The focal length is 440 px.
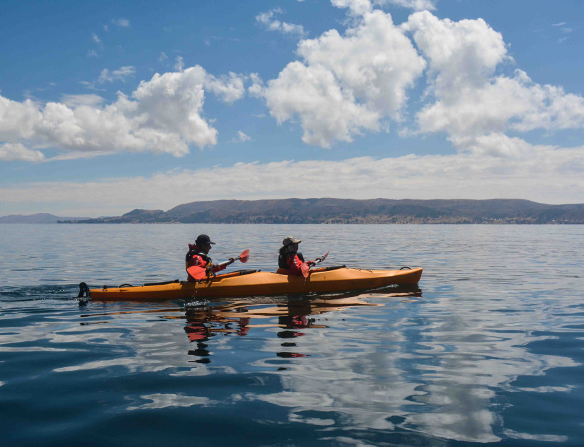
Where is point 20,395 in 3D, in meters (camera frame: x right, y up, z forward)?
(-3.59, -2.28, 5.79)

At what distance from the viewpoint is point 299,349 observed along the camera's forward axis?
323 inches

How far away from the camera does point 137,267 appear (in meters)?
25.2

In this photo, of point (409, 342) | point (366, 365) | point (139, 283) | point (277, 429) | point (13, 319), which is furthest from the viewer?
point (139, 283)

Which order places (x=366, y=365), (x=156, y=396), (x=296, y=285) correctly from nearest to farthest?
(x=156, y=396) < (x=366, y=365) < (x=296, y=285)

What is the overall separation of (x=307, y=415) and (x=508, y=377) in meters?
3.33

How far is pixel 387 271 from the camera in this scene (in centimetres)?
1731

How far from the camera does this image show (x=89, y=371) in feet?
22.5

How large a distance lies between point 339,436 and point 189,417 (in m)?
1.77

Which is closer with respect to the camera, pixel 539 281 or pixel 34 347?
pixel 34 347

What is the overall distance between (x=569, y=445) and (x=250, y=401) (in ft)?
11.7

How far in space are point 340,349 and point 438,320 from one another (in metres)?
3.83

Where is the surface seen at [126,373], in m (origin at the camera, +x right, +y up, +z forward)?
(-2.54, -2.31, 6.73)

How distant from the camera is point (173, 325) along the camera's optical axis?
1035cm

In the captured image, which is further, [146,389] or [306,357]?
[306,357]

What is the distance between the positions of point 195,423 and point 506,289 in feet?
47.1

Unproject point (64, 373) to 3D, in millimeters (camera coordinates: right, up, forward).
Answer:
(-3504, -2310, 6730)

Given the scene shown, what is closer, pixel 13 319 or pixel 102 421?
pixel 102 421

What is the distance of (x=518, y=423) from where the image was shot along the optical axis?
501 cm

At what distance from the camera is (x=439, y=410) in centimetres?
529

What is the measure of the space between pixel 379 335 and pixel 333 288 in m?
6.67

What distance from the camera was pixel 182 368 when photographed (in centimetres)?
701

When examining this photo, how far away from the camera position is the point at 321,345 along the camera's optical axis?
8469 mm
